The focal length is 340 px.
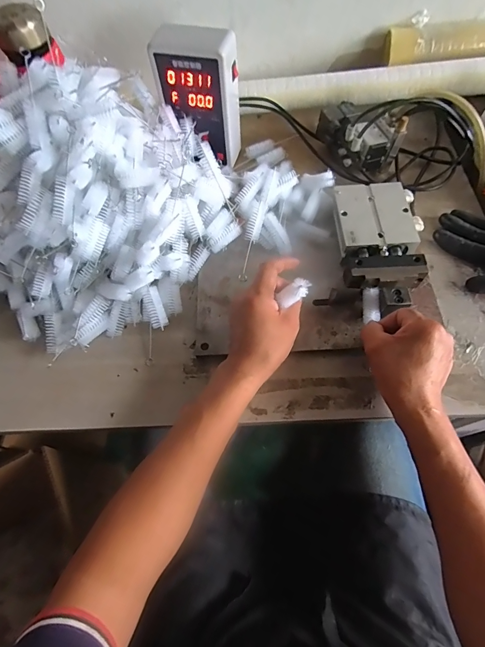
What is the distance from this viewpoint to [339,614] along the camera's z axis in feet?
1.364

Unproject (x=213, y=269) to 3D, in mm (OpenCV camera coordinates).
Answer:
(-41, -77, 488)

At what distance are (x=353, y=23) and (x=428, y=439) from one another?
669mm

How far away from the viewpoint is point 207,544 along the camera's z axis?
498mm

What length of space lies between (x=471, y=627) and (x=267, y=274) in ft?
1.161

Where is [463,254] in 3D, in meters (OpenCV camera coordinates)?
(0.311, -0.097, 0.482)

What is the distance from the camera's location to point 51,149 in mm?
390

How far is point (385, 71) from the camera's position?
56.2cm

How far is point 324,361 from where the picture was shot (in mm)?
427

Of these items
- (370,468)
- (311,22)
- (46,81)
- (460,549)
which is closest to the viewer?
(460,549)

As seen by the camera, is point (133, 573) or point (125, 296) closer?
point (133, 573)

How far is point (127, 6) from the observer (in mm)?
563

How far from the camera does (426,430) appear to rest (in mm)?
318

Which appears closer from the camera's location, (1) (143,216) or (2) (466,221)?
(1) (143,216)

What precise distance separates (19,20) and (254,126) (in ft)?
1.249

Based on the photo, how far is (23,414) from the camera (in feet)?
1.403

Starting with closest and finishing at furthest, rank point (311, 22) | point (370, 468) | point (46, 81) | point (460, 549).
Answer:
point (460, 549), point (46, 81), point (370, 468), point (311, 22)

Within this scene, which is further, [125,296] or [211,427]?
[125,296]

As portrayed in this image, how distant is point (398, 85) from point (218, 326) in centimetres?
50.3

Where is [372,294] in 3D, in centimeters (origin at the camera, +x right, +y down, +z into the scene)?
(16.4, -3.7, 43.0)

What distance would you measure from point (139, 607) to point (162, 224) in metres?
0.389

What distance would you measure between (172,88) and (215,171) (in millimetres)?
160

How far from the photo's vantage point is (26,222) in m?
0.384
